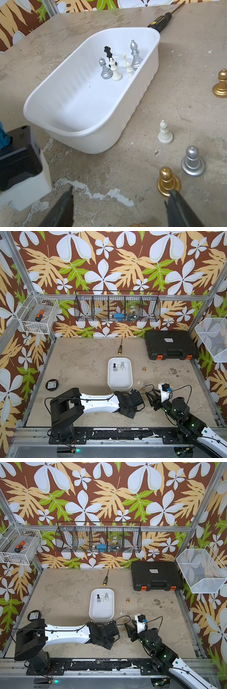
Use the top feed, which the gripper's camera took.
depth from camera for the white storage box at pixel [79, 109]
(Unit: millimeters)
344 millimeters
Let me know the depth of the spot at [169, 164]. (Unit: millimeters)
233 millimeters
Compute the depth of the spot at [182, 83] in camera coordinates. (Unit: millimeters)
311 millimeters
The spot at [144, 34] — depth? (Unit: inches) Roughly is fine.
13 inches
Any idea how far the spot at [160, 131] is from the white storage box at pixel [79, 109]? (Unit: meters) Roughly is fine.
0.16 meters
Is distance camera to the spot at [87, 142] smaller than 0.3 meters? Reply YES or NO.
YES
